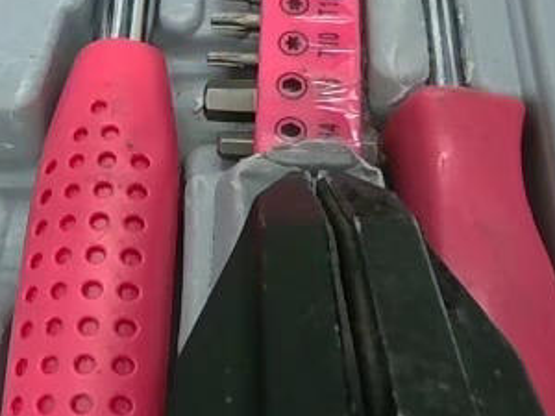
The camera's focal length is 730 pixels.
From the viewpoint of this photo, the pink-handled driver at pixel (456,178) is 10.0 cm away.
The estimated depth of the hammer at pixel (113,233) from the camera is 9.7 cm.
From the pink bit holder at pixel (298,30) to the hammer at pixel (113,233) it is 4.2 cm.
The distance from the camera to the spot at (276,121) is 10.4 cm.
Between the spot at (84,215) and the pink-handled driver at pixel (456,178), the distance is 5.0 cm.
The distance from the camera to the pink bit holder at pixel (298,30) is 11.0 cm.
